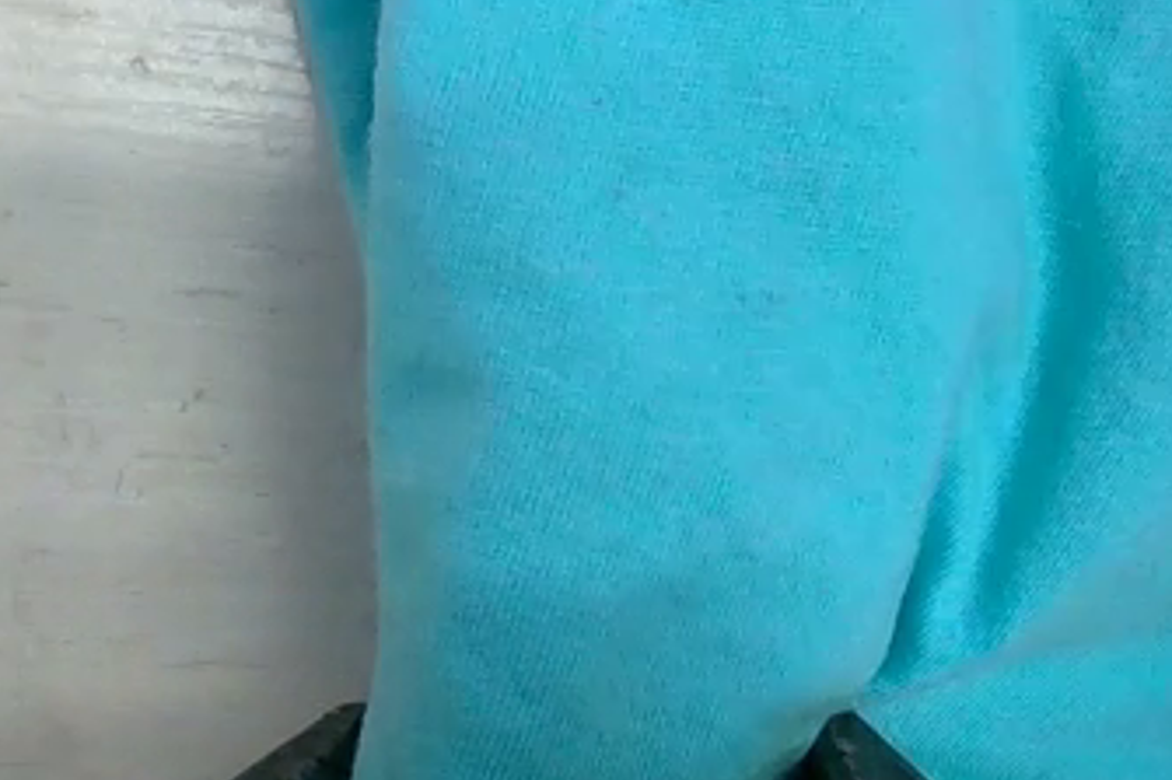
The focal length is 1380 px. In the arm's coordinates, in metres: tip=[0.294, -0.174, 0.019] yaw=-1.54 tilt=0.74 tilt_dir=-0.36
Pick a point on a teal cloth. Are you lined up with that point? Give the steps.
Teal cloth: pixel (1075, 253)
Spot straight below the gripper: (585, 734)
Gap right in the image ≈ 0.044 m
Gap up in the image ≈ 0.051 m
Image right, in the arm's axes = (cos(yaw), sin(yaw)) = (cos(-1.54), sin(-1.54)) = (0.031, -1.000)
Image up, in the arm's axes = (-sin(yaw), cos(yaw)) = (1.000, 0.031)
Move = gap right * image right + gap up * image up = 0.044 * (0.031, -1.000) + 0.051 * (1.000, 0.031) = (0.052, -0.042) m
Goal = tip + move = (0.294, -0.174) + (0.052, -0.042) = (0.346, -0.216) m
Distance to move = sqrt(0.052^2 + (-0.042)^2) = 0.067 m
Lined up (within 0.02 m)? 0.067 >= 0.02, so no
